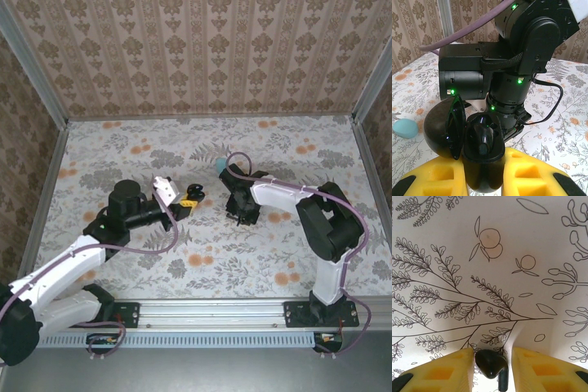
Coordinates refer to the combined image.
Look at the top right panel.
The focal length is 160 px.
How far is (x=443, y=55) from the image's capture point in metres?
0.173

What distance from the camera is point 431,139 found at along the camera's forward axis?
0.065m

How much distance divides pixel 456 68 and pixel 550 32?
0.341 ft

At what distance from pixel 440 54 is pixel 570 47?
624mm

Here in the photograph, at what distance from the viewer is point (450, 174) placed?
0.068 meters

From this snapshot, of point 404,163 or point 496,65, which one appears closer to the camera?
point 496,65

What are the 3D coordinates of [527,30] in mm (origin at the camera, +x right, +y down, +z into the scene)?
(35, -64, 151)

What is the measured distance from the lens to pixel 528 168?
7.0cm

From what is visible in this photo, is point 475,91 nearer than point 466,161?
No

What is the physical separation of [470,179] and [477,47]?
0.163 metres

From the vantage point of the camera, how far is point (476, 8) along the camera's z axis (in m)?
0.705

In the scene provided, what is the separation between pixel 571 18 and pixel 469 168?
0.166 metres

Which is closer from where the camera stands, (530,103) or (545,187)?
(545,187)

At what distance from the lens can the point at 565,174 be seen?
62 mm

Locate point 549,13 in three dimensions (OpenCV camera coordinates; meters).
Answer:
(0.055, -0.079, 0.151)

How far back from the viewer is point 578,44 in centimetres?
63.1

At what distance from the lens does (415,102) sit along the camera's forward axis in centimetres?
45.5
